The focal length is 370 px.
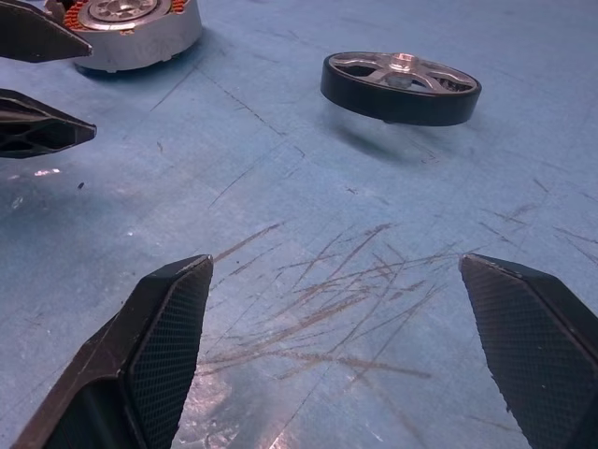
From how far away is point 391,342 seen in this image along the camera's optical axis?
0.447 feet

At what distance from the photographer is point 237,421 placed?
4.78 inches

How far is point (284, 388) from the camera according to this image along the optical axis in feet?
0.416

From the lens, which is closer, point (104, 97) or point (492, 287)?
point (492, 287)

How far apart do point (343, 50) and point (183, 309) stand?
9.60 inches

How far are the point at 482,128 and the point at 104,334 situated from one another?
0.727 feet

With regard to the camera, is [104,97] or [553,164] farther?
[104,97]

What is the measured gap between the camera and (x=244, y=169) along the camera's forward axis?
0.191m

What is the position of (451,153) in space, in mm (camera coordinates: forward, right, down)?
(201, 85, -40)

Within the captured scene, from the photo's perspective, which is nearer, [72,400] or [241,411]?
[72,400]

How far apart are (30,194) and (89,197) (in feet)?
0.101

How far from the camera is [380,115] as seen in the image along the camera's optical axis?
175 millimetres

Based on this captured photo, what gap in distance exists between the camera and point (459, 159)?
7.82 inches

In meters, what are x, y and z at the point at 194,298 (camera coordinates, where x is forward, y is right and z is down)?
(0.090, -0.025, 0.018)

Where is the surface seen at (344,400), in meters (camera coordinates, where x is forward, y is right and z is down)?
(0.125, 0.016, 0.059)

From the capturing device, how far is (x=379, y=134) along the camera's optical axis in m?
0.210

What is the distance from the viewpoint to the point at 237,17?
0.296 meters

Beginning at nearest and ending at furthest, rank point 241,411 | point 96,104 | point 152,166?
point 241,411 → point 152,166 → point 96,104

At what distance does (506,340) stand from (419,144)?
143 millimetres

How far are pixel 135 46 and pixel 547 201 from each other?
0.248 meters

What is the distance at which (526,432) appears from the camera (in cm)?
7.5

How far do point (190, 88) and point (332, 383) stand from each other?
198 mm

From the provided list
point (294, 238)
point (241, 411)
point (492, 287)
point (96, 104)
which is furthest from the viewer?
point (96, 104)
